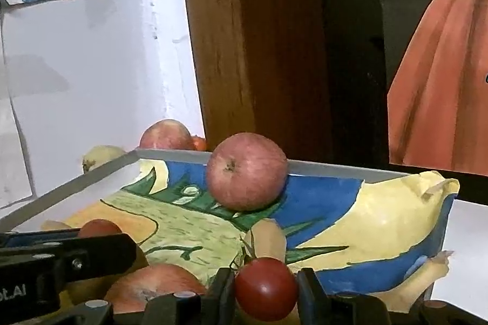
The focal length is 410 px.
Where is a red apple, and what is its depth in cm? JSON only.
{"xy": [248, 168], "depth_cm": 33.3}
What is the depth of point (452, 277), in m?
0.250
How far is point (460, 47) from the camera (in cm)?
51.1
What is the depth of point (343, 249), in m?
0.292
